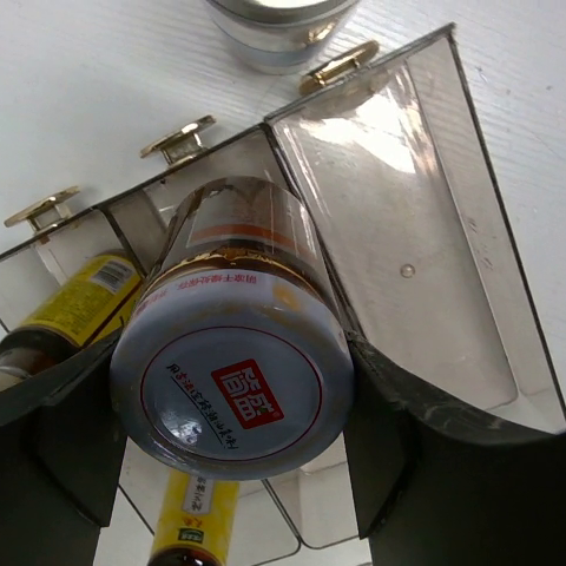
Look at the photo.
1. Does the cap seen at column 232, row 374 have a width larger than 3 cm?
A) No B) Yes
B
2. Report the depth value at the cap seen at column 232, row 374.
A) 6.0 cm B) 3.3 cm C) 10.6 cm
C
